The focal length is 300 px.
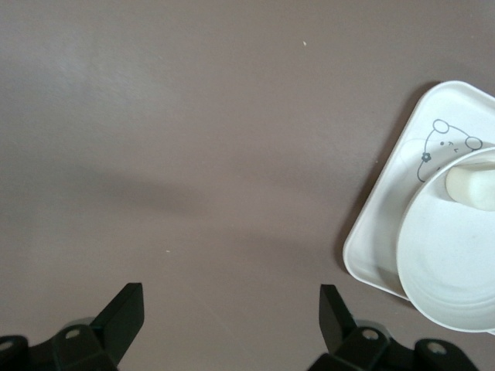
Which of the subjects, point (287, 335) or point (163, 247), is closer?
point (163, 247)

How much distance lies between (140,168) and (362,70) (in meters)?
0.23

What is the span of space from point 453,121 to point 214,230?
26.4 centimetres

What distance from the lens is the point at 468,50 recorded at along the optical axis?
28.9 cm

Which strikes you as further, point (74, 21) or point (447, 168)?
point (447, 168)

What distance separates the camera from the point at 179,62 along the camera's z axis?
27.5 cm

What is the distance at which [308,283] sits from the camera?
32.8 centimetres

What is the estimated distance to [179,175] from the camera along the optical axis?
0.970ft

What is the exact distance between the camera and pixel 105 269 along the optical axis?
12.19 inches

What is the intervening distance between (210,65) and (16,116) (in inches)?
7.32

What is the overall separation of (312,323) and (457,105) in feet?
0.90

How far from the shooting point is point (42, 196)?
291 millimetres

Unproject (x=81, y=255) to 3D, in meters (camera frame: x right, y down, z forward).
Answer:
(-0.173, 0.068, 0.305)

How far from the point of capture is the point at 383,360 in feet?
0.31

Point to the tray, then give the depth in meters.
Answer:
(383,232), 0.316 meters

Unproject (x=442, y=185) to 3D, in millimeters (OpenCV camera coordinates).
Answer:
(200, -3, 308)

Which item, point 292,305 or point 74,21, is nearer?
point 74,21

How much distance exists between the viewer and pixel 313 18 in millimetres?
275
